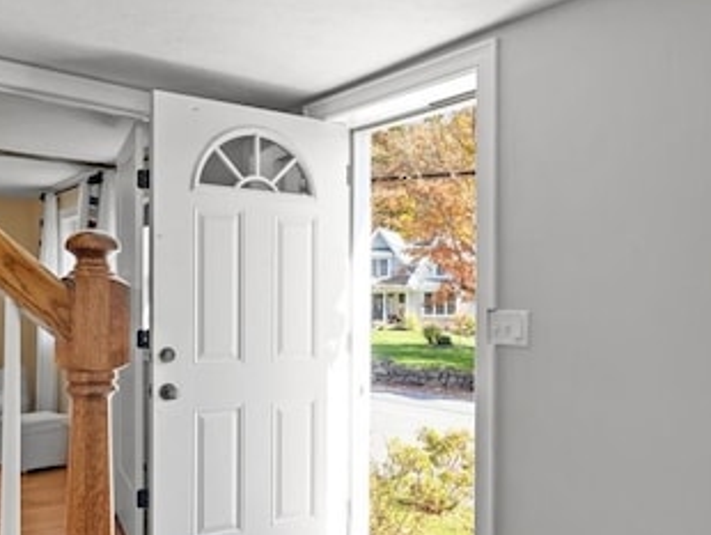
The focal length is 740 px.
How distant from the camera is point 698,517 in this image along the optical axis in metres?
2.00

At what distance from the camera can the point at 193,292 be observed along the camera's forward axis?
118 inches

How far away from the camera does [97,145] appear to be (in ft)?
14.9

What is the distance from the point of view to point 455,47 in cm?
280

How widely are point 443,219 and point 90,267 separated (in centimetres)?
331

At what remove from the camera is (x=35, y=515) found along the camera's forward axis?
410cm

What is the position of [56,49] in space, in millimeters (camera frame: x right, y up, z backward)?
(-1115, 800, -2826)

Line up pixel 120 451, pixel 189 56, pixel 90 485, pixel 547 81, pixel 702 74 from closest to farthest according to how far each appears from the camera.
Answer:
pixel 90 485 < pixel 702 74 < pixel 547 81 < pixel 189 56 < pixel 120 451

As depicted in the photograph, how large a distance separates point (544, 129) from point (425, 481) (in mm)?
2428

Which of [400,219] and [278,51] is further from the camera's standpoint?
[400,219]

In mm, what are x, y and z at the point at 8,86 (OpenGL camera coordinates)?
(-1337, 687, -2907)

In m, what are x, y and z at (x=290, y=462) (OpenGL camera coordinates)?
(-0.29, -0.86, -3.21)

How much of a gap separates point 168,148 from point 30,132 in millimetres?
1568

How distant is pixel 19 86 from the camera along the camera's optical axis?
9.61ft

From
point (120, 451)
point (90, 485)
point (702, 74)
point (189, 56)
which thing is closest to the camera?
point (90, 485)

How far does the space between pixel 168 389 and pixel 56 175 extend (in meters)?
3.33

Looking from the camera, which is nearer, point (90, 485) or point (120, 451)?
point (90, 485)

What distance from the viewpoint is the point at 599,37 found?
2.33 meters

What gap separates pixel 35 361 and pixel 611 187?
547 cm

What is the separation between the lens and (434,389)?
4.29 m

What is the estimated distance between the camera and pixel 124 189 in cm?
390

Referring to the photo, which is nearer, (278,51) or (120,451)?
(278,51)

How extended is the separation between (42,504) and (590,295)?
3.56 metres
